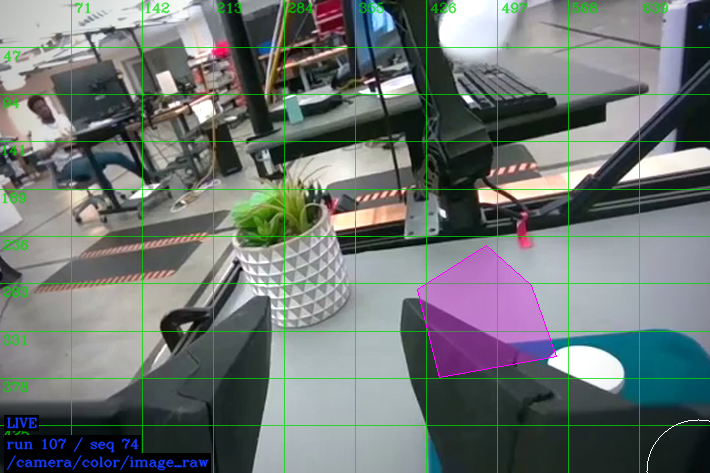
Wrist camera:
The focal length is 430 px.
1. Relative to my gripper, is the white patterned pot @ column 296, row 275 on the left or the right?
left
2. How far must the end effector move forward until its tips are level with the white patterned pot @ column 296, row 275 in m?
roughly 0.366 metres
